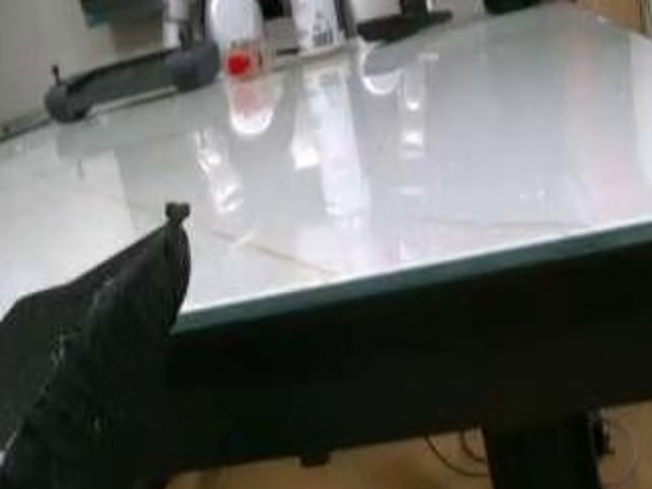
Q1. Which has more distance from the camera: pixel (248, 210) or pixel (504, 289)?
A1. Pixel (248, 210).

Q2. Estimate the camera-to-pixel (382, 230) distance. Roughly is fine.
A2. 0.22 meters.

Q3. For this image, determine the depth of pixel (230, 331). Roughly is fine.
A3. 0.20 meters.

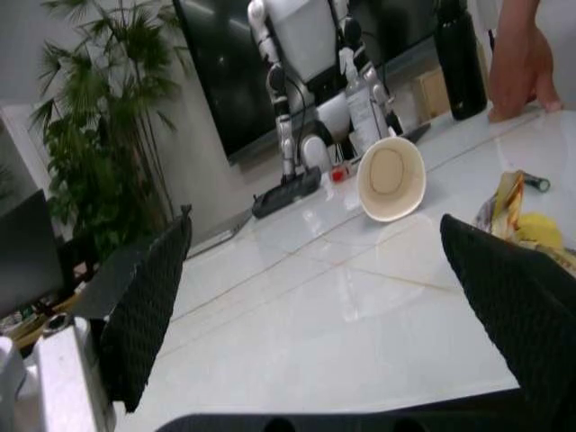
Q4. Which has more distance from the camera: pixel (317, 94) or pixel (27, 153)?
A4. Pixel (27, 153).

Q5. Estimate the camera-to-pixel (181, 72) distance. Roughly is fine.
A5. 2.75 meters.

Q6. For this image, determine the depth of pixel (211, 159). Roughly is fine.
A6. 2.93 meters.

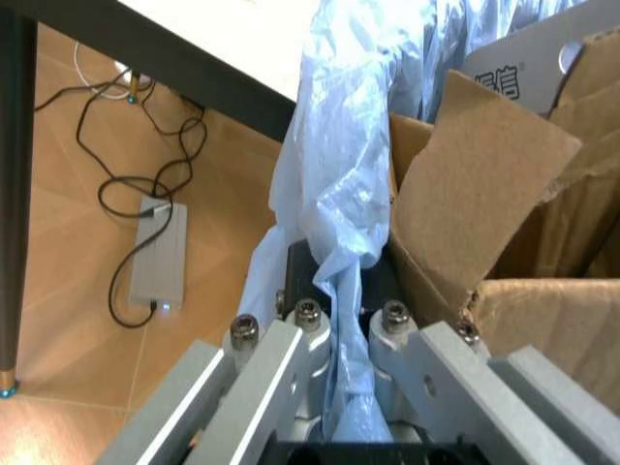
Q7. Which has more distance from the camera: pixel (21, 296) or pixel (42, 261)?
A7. Pixel (42, 261).

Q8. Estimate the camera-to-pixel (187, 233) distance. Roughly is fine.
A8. 1.04 meters.

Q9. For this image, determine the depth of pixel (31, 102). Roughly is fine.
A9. 0.33 meters.

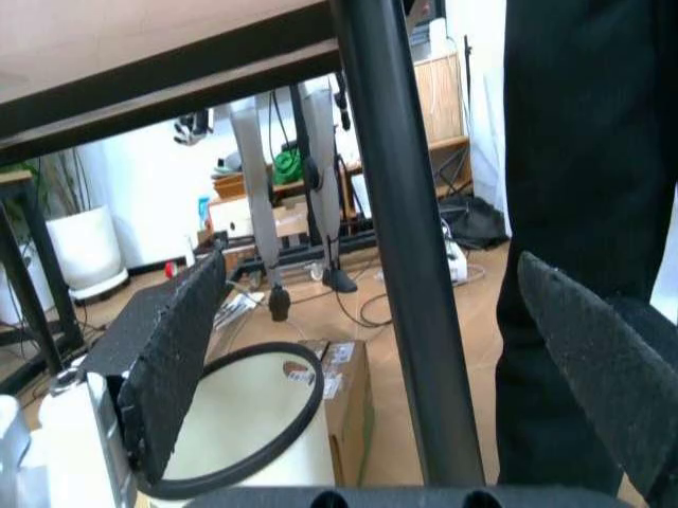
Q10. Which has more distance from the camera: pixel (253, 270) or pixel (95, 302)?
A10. Pixel (95, 302).

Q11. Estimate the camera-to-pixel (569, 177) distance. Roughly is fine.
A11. 0.38 meters.

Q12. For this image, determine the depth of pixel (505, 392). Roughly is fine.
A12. 0.48 meters.

